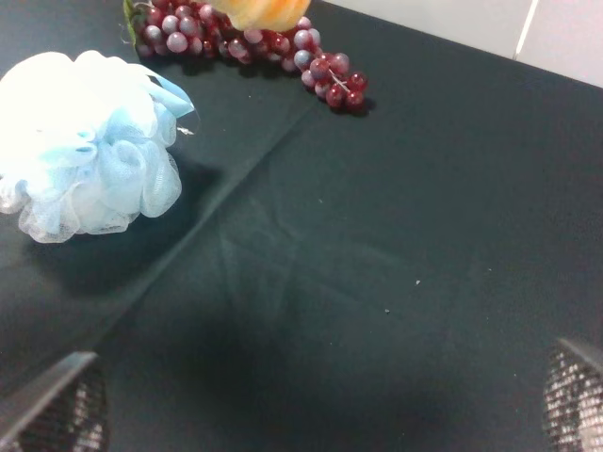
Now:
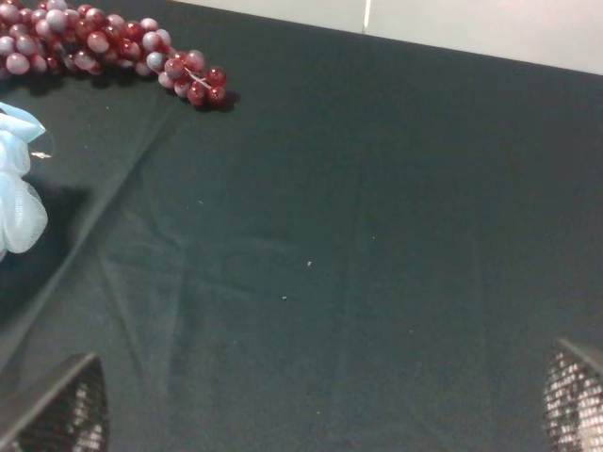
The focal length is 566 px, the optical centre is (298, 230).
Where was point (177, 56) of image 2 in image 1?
[323, 56]
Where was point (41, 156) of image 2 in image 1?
[185, 132]
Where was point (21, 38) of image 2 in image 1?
[184, 18]
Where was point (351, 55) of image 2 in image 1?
[499, 79]
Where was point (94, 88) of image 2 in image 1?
[241, 77]
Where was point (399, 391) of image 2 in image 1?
[490, 433]
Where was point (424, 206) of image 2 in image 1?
[551, 248]
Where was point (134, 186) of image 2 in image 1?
[261, 175]
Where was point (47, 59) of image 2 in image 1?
[204, 42]
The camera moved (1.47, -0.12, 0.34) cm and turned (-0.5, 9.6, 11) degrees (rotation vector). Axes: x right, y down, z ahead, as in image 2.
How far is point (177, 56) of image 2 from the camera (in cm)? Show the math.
Match in image 1: (323, 56)
Lens distortion: small
Without the rotation = (323, 56) rotated by (0.5, -9.6, -11) degrees = (193, 56)
Shift in x = 193 - 177 = 16 px
Pixels from centre = 193 - 298 = -105 px
Depth = (focal length · move right - pixels from centre · move ahead) / shift = (566 · 1.47 - (-105) · 0.34) / 16 = (832.02 - (-35.7)) / 16 = 867.72 / 16 = 54.2 cm
